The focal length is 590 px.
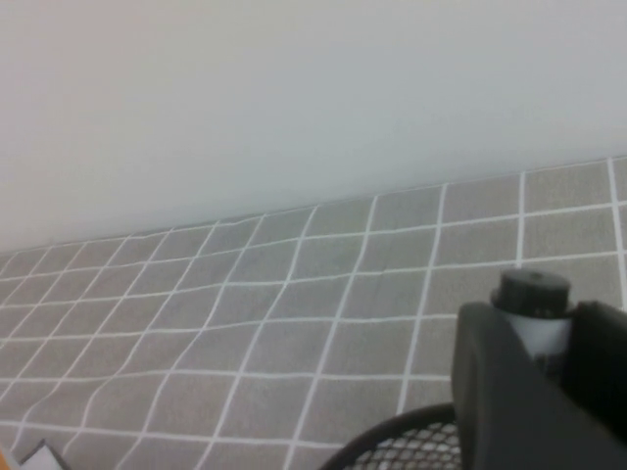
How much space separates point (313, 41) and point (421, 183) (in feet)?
0.419

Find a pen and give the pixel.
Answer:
[532, 307]

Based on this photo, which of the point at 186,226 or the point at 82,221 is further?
the point at 82,221

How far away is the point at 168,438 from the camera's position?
0.315 m

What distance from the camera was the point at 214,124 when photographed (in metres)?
0.445

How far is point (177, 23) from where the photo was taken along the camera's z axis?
0.396 meters

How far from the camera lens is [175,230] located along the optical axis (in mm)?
510

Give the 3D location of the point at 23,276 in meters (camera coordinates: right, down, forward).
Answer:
(-0.262, 0.033, 0.554)

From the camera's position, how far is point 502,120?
38.3cm

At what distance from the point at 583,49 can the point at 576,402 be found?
292 millimetres

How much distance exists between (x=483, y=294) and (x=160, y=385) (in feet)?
0.631

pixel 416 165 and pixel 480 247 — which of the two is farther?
pixel 416 165

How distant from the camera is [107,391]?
0.363 m

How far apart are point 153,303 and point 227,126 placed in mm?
141

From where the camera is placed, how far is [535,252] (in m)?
0.332

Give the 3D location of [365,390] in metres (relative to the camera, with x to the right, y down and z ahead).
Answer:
(0.030, 0.074, 0.293)

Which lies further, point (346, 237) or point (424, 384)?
point (346, 237)

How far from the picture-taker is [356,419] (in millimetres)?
281
